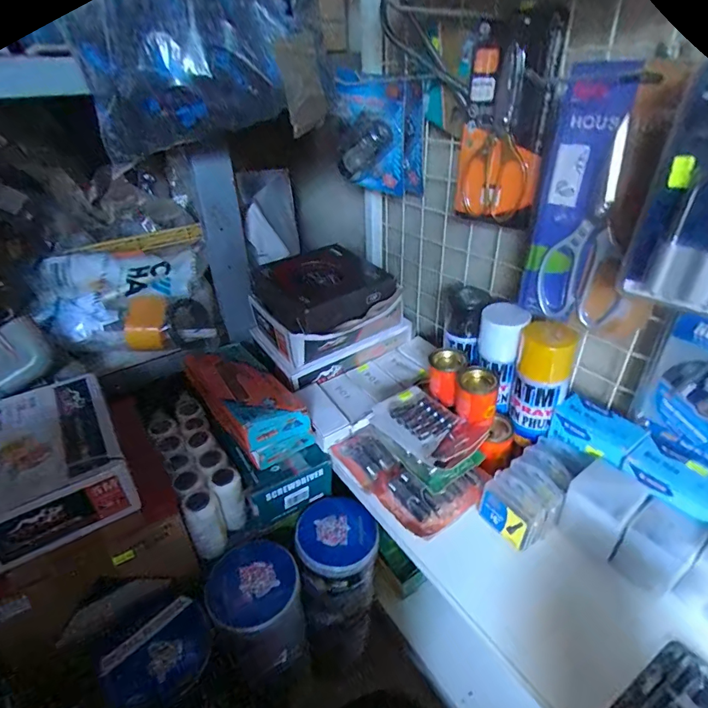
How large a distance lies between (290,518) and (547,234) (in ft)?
1.668

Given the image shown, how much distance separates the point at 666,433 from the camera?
1.657 feet

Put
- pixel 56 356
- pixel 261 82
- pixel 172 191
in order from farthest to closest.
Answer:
1. pixel 172 191
2. pixel 56 356
3. pixel 261 82

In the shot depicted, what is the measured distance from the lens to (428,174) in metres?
0.704

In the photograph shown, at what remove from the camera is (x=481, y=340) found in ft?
1.954

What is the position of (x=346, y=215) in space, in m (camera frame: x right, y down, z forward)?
(-0.019, -0.335, 1.046)

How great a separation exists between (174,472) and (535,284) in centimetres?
53.1

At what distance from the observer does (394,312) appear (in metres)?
0.735

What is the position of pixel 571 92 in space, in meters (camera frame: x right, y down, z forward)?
(0.213, -0.255, 0.422)

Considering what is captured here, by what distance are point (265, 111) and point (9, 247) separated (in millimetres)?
1065

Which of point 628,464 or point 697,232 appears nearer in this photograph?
point 697,232

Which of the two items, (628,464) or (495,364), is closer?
(628,464)

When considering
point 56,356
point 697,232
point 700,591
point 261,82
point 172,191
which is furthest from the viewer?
point 172,191

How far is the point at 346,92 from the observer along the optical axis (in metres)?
0.615

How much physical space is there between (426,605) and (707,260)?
0.679 meters

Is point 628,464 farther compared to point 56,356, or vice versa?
point 56,356

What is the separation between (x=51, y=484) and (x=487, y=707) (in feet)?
2.219

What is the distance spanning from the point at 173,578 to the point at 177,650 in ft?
0.258

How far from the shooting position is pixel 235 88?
57.5 cm

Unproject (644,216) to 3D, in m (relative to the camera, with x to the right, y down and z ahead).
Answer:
(0.247, -0.117, 0.366)

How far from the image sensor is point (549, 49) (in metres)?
0.487

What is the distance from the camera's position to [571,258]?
0.476 metres

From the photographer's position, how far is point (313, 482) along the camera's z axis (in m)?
0.628
